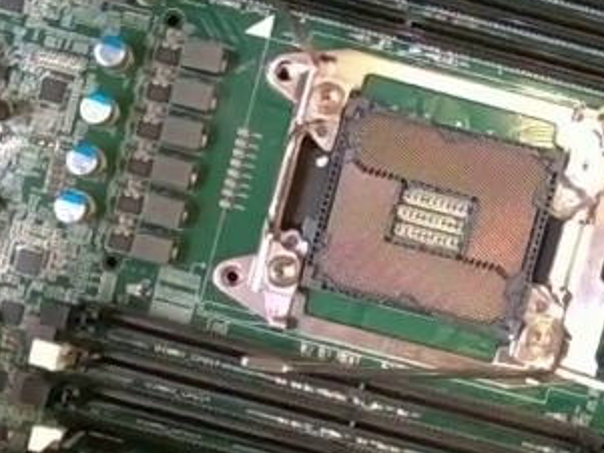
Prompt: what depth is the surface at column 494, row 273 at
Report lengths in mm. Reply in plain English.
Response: Measured from the camera, the surface at column 494, row 273 is 211 mm away.

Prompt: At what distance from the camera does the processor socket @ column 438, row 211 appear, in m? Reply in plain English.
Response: Measured from the camera, the processor socket @ column 438, row 211 is 0.213 m away.

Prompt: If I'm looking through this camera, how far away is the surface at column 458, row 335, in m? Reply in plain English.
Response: Looking through the camera, the surface at column 458, row 335 is about 0.212 m away.

